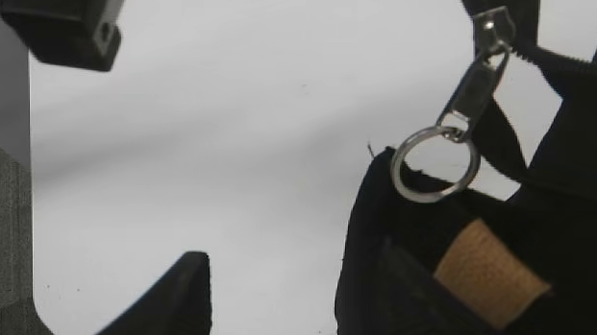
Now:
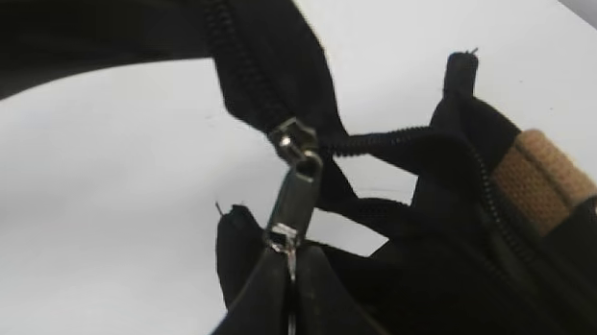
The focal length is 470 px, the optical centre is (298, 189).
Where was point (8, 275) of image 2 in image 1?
[122, 213]
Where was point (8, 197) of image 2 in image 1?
[122, 145]
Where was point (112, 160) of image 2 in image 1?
[217, 119]
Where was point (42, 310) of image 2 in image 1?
[152, 247]
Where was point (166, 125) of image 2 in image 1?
[268, 90]
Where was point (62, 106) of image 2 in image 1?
[173, 66]
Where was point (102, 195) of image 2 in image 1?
[207, 150]
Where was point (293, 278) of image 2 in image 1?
on the gripper
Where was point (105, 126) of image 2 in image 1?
[211, 87]
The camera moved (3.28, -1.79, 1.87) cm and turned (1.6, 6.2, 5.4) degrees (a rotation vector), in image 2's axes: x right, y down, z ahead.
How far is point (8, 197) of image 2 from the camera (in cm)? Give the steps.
In image 1: (122, 145)
Lens distortion: small
With the camera's turn undone = (122, 145) rotated by (-1.6, -6.2, -5.4) degrees = (59, 176)
Disparity in x = 59 − 8 = 51 px
Pixels from centre = 59 − 298 = -239 px
Depth = (focal length × move right − pixels from centre × move ahead) ÷ disparity = (470 × 3.28 − (-239) × 1.87) ÷ 51 = (1541.6 − (-446.93)) ÷ 51 = 1988.53 ÷ 51 = 39.0 cm
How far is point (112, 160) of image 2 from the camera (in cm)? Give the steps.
In image 1: (217, 119)
Lens distortion: small
With the camera's turn undone = (217, 119) rotated by (-1.6, -6.2, -5.4) degrees = (158, 141)
Disparity in x = 158 − 112 = 46 px
Pixels from centre = 158 − 298 = -140 px
Depth = (focal length × move right − pixels from centre × move ahead) ÷ disparity = (470 × 3.28 − (-140) × 1.87) ÷ 46 = (1541.6 − (-261.8)) ÷ 46 = 1803.4 ÷ 46 = 39.2 cm
